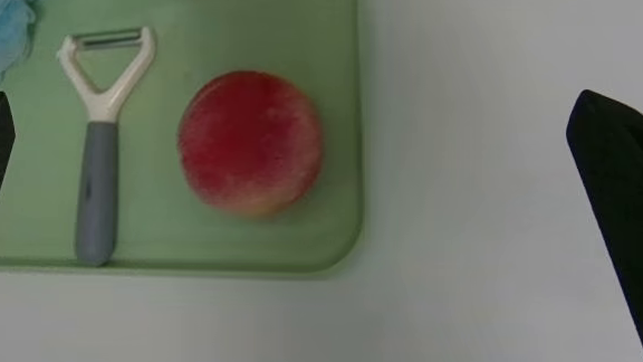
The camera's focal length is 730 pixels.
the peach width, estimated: 7 cm
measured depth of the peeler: 43 cm
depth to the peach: 34 cm
